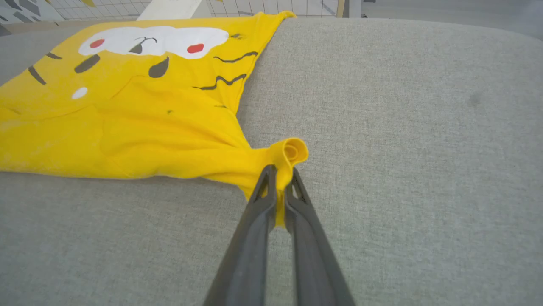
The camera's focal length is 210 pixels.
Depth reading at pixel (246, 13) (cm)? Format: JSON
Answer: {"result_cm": 74.2}
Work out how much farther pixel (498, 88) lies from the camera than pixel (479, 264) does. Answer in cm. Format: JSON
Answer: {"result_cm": 5.7}
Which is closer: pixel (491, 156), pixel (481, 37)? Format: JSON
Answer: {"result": "pixel (491, 156)"}
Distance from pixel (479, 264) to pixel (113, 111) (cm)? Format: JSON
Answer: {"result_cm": 31.1}
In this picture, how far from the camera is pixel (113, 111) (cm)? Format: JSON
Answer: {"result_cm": 19.6}
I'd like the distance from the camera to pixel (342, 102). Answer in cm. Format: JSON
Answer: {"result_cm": 19.0}
